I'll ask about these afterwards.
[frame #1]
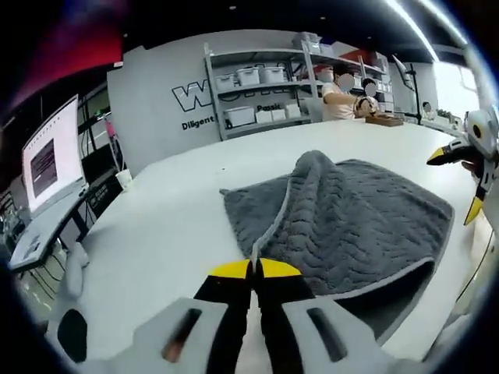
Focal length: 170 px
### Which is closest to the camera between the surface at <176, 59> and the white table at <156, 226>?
The white table at <156, 226>

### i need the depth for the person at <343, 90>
About 1.24 m

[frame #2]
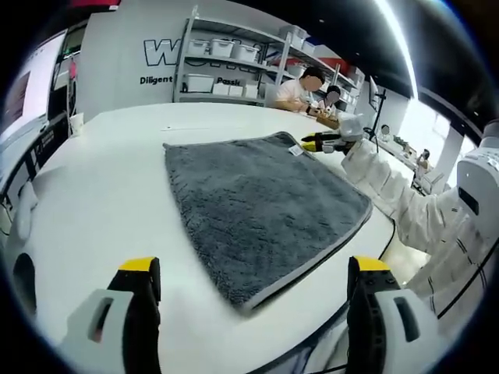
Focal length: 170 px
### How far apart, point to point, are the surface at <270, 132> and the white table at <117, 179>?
About 0.53 m

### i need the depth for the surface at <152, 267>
About 0.08 m

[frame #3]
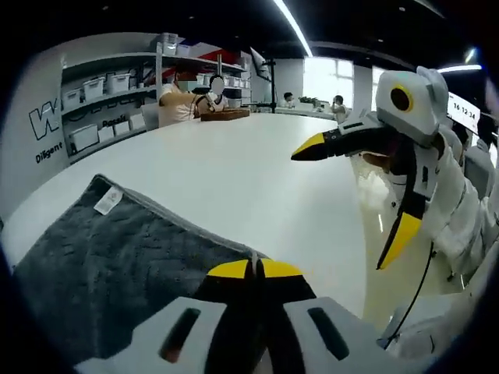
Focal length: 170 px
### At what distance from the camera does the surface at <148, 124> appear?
About 1.24 m

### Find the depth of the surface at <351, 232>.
About 0.16 m

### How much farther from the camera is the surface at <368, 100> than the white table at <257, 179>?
About 3.77 m

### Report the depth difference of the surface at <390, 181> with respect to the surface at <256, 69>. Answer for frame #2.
About -2.20 m

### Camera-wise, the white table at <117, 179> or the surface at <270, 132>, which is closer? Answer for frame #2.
The white table at <117, 179>

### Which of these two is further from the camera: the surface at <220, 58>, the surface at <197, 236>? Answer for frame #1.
The surface at <220, 58>

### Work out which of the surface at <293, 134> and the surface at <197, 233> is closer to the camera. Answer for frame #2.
The surface at <197, 233>

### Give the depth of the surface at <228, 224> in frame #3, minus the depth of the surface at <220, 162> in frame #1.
-0.41 m

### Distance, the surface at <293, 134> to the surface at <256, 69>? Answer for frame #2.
About 2.70 m

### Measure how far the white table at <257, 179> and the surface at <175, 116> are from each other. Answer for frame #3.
About 1.24 m

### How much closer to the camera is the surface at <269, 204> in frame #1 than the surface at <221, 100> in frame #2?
2.14 m

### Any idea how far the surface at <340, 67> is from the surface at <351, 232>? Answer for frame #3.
About 6.27 m

